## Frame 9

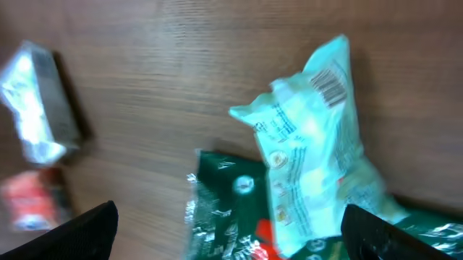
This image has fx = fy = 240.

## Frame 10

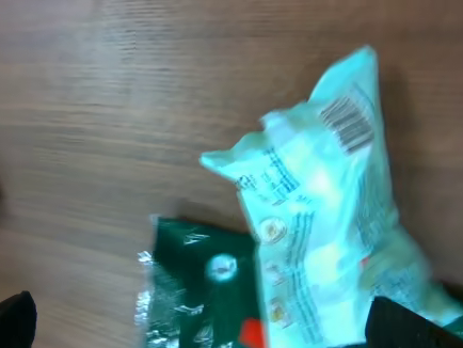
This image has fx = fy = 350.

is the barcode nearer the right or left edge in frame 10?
Right

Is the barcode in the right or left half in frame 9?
Right

